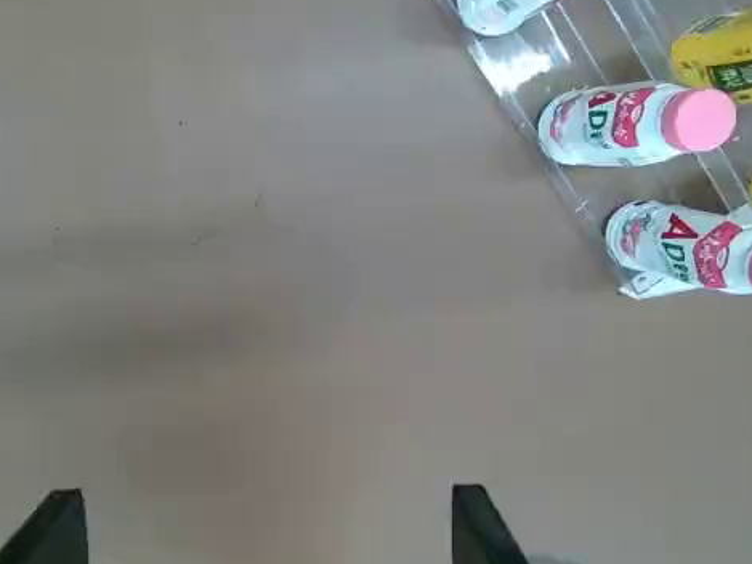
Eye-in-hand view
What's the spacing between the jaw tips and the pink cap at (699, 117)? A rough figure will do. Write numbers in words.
thirty-seven centimetres
